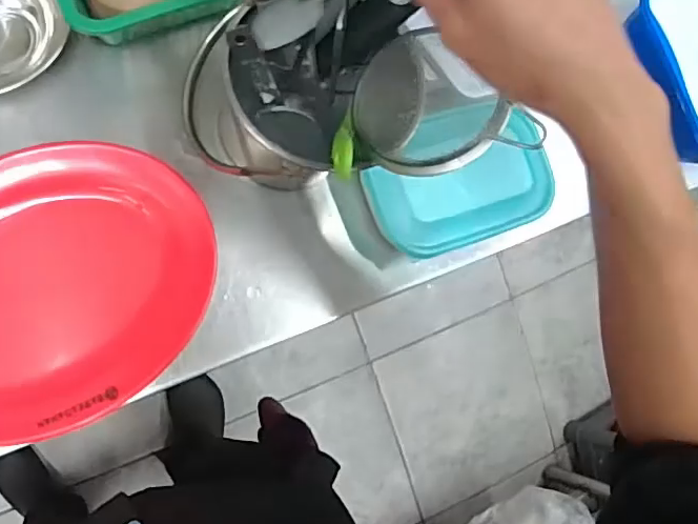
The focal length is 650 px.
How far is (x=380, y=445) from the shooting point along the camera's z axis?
1419 mm

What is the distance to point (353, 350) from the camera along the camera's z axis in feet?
4.636

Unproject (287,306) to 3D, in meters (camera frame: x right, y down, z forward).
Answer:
(-0.050, 0.035, 0.517)

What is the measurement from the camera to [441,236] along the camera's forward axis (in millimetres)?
522

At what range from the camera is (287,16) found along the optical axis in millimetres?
387

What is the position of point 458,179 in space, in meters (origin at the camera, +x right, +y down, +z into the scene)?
(0.092, -0.069, 0.533)

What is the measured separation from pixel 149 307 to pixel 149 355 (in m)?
0.036

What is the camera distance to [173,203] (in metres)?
0.478

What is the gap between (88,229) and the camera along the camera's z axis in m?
0.455

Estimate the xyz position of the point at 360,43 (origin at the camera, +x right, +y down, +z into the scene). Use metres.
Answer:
(0.014, -0.151, 0.434)

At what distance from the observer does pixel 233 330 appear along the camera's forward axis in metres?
0.502

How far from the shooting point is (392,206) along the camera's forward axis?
510mm

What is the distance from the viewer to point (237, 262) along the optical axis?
51.5cm
